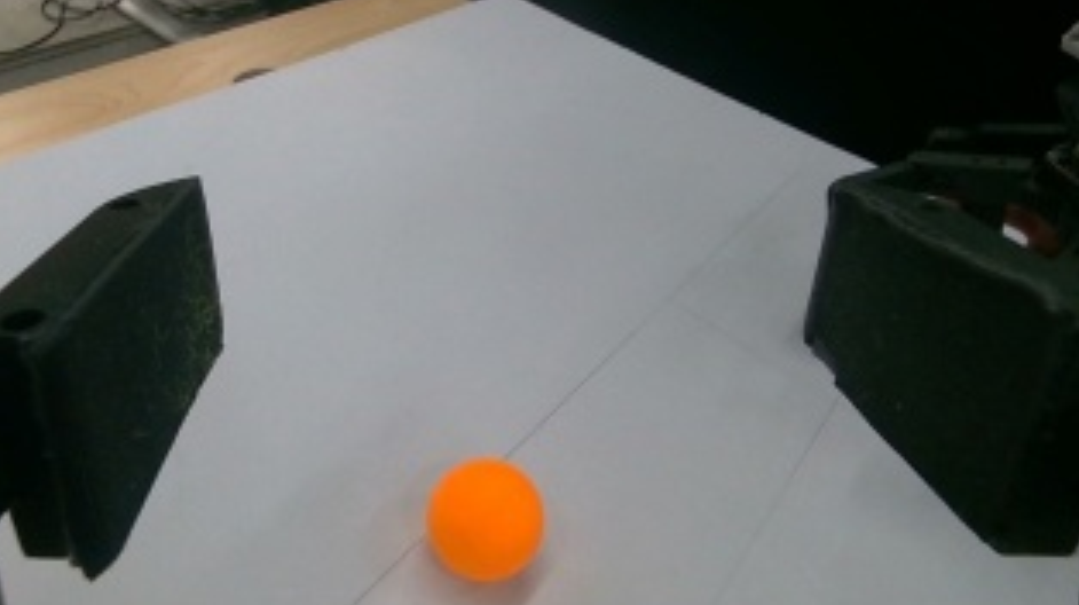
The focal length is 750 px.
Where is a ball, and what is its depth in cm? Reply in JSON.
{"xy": [486, 520], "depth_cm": 23.9}
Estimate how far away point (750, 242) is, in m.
0.440
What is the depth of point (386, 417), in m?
0.306
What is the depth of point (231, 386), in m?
0.306
